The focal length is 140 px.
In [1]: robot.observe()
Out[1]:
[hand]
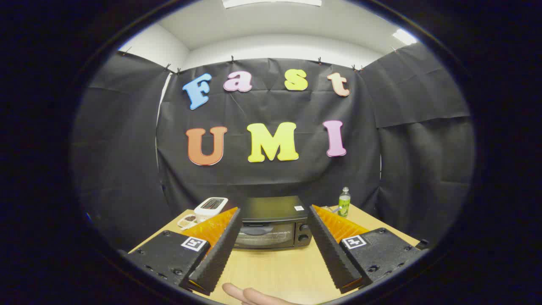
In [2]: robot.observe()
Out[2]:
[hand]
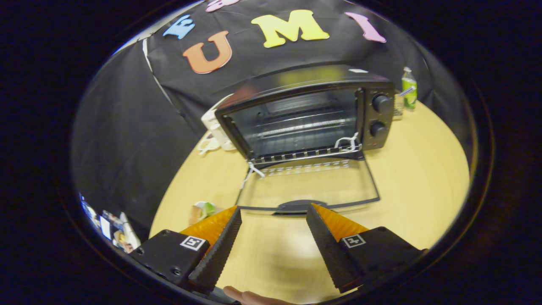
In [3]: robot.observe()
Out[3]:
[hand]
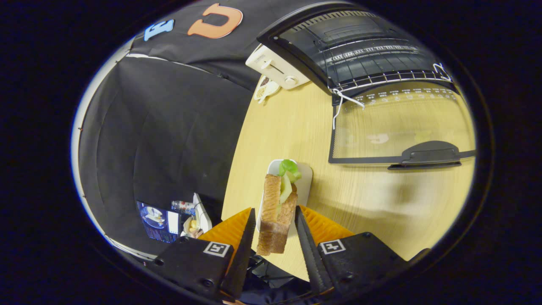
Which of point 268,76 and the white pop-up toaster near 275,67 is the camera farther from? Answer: The more distant is point 268,76.
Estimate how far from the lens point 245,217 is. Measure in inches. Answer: It's about 4.6 inches away.
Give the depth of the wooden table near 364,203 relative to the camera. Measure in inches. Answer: I'd estimate 5.5 inches.
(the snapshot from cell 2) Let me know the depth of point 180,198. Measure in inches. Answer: About 14.0 inches.
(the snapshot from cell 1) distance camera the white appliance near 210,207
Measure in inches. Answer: Maybe 21.1 inches.
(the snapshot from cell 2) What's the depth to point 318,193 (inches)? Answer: Point 318,193 sits about 9.9 inches away.
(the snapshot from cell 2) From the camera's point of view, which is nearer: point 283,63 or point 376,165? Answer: The closer one is point 376,165.
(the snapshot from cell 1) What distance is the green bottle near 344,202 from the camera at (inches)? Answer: Around 23.0 inches.
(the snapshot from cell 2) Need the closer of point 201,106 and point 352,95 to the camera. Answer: Closer: point 352,95
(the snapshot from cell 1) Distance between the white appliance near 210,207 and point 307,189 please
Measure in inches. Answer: Straight line: 25.3 inches.
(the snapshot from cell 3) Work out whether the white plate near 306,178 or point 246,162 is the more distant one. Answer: I think point 246,162.
